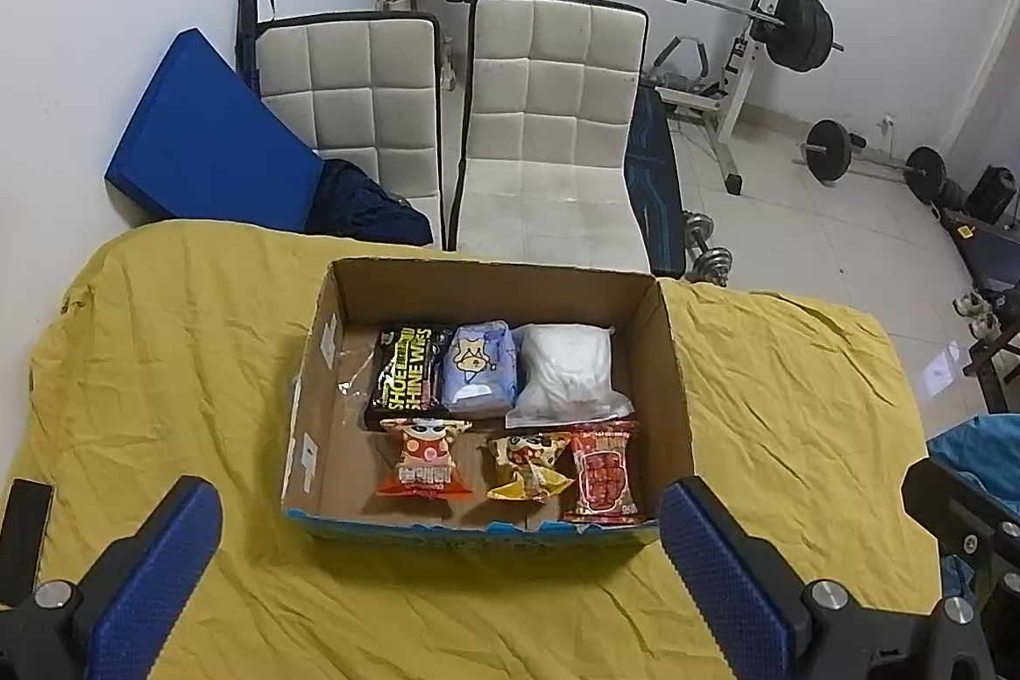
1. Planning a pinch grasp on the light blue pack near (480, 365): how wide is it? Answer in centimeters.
8 cm
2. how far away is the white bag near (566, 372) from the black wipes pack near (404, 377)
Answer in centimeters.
16 cm
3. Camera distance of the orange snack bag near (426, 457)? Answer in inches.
18 in
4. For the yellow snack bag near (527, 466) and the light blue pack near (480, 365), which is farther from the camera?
the light blue pack
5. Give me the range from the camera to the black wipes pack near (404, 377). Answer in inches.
21 in
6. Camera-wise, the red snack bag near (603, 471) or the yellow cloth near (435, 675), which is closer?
the yellow cloth
